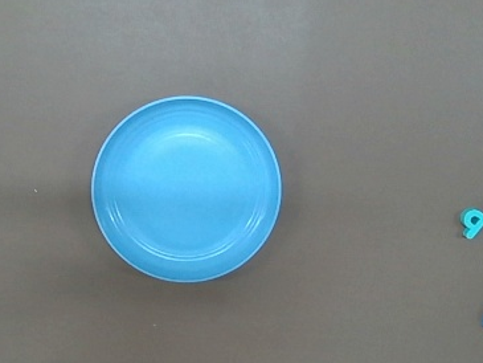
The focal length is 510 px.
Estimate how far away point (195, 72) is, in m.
0.534
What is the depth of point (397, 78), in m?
0.540
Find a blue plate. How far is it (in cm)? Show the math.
Location: (187, 190)
Edges: (90, 189), (281, 189)
Size in pixels = 281 − 90 = 191 px
Physical size ≈ 19.9 cm
Distance = focal length × physical size ÷ size in pixels = 510 × 19.9 ÷ 191 = 53.1 cm
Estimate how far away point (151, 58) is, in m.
0.531
